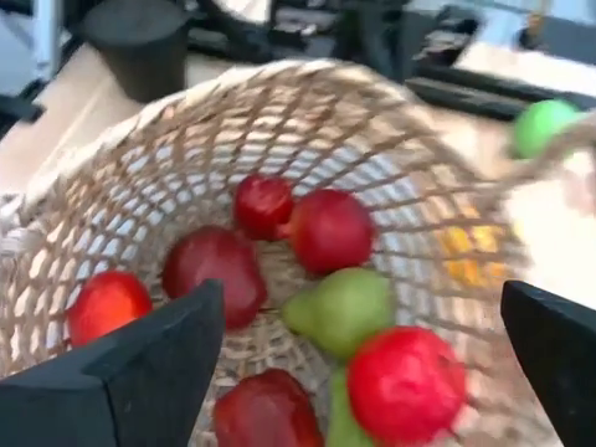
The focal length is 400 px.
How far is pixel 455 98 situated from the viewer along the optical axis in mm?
532

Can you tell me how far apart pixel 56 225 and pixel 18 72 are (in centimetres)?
37.8

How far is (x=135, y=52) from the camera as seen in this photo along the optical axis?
43.7cm

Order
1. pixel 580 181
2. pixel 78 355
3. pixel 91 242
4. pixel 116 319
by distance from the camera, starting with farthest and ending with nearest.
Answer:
pixel 580 181
pixel 91 242
pixel 116 319
pixel 78 355

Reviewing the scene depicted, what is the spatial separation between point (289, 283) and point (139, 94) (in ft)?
0.98

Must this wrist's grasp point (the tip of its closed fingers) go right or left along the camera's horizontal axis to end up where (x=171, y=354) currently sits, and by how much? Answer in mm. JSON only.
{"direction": "left", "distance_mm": 44}

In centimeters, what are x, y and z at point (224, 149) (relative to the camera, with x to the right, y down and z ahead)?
(-6.5, -6.6, 36.6)

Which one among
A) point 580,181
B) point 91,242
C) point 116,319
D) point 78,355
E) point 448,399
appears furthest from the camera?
point 580,181

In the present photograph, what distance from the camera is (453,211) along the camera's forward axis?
289 mm

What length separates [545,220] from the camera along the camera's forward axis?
455 mm

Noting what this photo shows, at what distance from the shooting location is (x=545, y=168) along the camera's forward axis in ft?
0.54

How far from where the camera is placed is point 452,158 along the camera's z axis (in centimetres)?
21.0

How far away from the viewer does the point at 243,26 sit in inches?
21.25

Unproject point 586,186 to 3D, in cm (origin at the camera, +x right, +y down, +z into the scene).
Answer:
(37.4, -4.8, 48.5)

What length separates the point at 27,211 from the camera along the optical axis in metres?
0.18

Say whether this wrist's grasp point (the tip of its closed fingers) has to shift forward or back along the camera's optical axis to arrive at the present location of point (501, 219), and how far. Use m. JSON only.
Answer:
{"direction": "forward", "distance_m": 0.097}

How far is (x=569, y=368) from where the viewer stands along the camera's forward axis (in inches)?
3.03

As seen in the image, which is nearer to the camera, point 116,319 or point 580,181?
point 116,319

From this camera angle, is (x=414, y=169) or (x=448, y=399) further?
(x=414, y=169)

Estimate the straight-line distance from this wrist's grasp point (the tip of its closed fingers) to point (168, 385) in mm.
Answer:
55

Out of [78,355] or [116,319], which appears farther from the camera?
[116,319]

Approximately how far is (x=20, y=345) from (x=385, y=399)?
23.7 cm

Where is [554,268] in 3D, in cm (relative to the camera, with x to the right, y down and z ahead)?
(28.6, 5.0, 42.0)

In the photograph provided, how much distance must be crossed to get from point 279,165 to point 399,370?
22.3cm

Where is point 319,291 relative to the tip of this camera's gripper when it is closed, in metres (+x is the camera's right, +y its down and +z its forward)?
(-0.002, 0.036, 0.221)

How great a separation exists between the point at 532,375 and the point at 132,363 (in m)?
0.09

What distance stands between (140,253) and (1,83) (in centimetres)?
32.7
